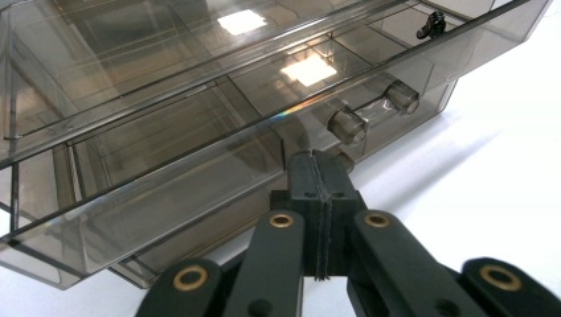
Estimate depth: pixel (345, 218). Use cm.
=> 7.8
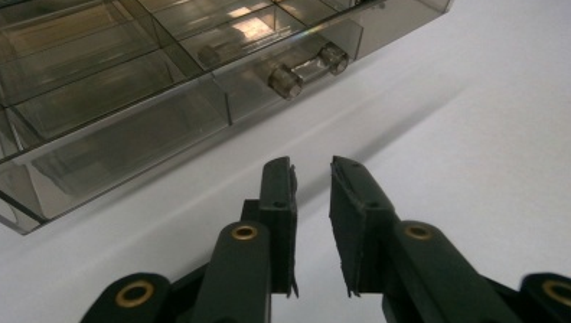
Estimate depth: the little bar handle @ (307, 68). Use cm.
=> 13.0
